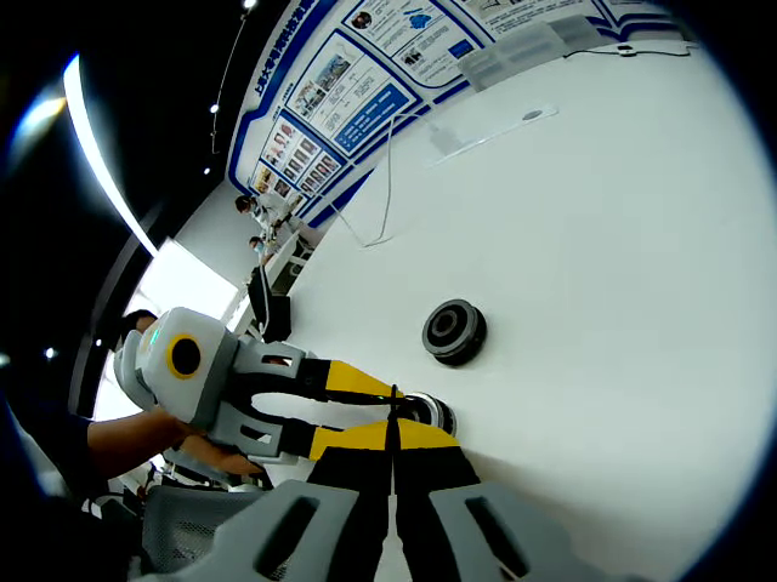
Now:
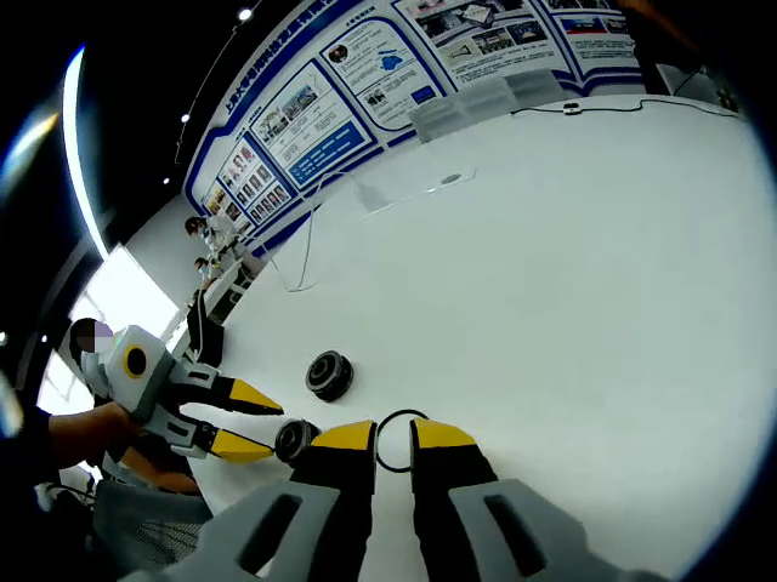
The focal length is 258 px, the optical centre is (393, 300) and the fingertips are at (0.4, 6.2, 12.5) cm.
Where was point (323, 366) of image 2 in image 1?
[450, 320]
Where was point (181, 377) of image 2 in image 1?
[251, 364]
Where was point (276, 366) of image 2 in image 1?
[360, 331]
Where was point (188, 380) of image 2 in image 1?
[262, 367]
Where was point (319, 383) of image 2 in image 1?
[448, 343]
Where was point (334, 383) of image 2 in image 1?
[469, 342]
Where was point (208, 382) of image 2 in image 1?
[291, 368]
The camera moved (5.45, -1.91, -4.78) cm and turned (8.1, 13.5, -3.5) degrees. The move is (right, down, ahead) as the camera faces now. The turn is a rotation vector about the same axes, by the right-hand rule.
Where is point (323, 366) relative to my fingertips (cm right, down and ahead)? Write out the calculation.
Same point in image 1: (450, 320)
Lens distortion: too large to triangulate
Estimated depth ≈ 20.8 cm
Right of the camera ≈ -5.9 cm
Down from the camera ≈ 5.6 cm
From the fingertips = (right, down, depth) − fingertips = (-5.9, 5.6, 20.8) − (0.4, 6.2, 12.5) = (-6.3, -0.6, 8.3) cm
Between the fingers? no
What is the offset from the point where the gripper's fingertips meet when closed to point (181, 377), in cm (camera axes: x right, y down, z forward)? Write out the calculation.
Same point in image 1: (251, 364)
Lens distortion: too large to triangulate
Estimated depth ≈ 16.6 cm
Right of the camera ≈ -19.1 cm
Down from the camera ≈ 6.9 cm
From the fingertips = (right, down, depth) − fingertips = (-19.1, 6.9, 16.6) − (0.4, 6.2, 12.5) = (-19.5, 0.7, 4.1) cm
Between the fingers? no
